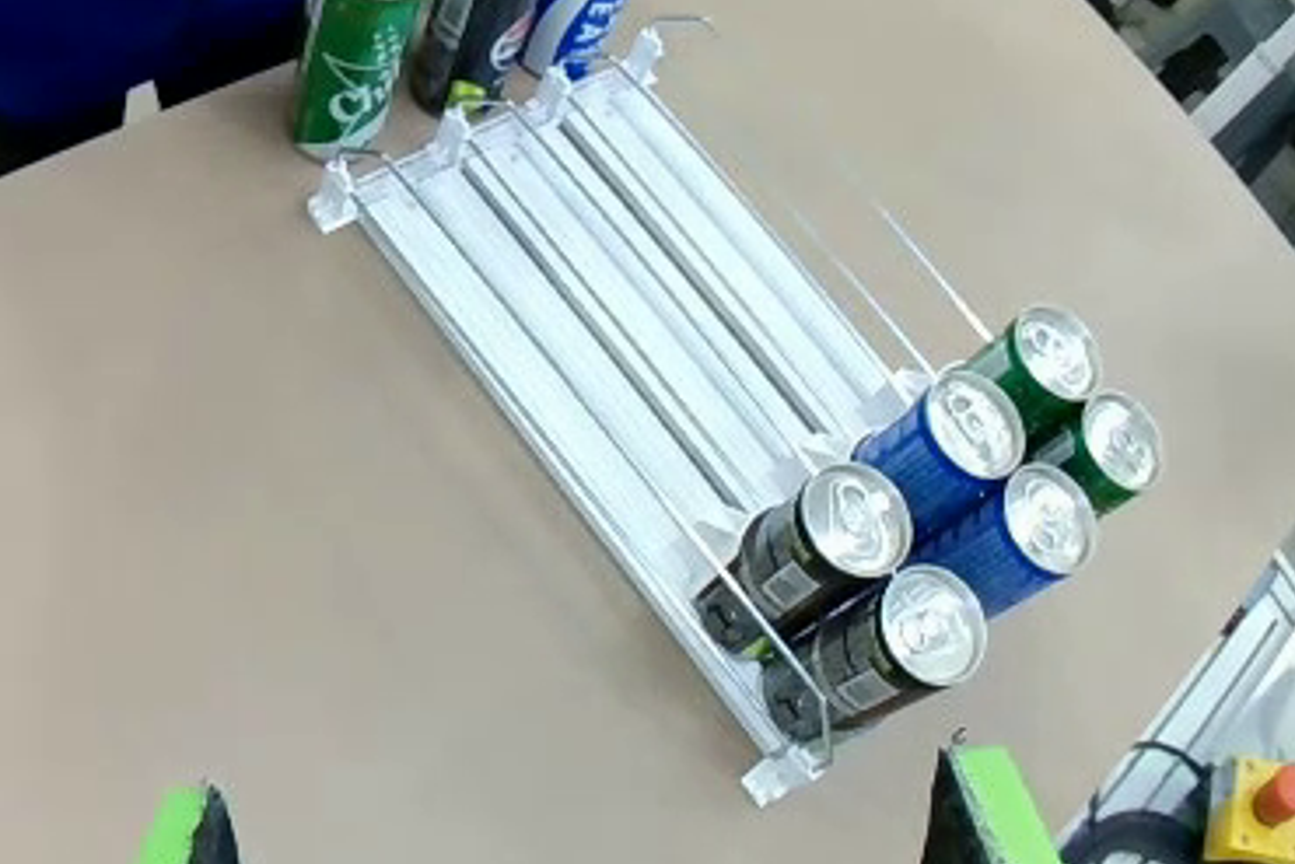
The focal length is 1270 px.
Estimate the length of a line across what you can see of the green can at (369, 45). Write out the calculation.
Actual span: about 4.8 cm
Opposite edges: (309, 28), (403, 55)
Apparent span = sqrt((403 - 309)^2 + (55 - 28)^2) = 98 px
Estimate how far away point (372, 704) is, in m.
0.554
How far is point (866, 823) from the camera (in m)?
0.592
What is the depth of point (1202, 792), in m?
0.830
